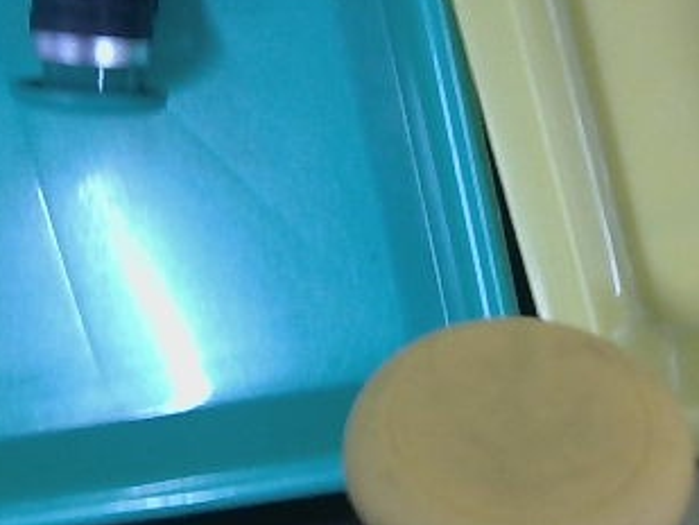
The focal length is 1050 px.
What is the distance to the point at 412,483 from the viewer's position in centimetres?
12.3

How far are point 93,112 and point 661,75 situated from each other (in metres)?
0.153

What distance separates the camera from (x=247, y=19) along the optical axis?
278mm

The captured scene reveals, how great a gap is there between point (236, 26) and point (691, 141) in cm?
12.4

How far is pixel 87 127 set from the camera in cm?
29.5

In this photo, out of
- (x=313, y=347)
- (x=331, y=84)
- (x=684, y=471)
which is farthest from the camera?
(x=313, y=347)

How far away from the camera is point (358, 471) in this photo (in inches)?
5.03

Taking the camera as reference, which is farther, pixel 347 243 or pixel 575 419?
pixel 347 243

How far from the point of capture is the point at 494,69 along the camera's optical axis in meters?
0.243

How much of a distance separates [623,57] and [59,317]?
0.579 feet

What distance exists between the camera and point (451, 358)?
0.136 m

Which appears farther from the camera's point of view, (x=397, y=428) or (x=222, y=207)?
(x=222, y=207)

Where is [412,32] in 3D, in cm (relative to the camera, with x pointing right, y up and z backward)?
(1.6, 5.6, -25.4)

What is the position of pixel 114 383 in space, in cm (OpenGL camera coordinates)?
(-6.9, -3.6, -31.7)

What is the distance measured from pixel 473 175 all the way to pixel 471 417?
0.135m

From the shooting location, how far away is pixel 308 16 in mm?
274

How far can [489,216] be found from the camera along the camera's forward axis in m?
0.259

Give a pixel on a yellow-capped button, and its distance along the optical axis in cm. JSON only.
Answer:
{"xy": [521, 451], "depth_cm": 12.4}
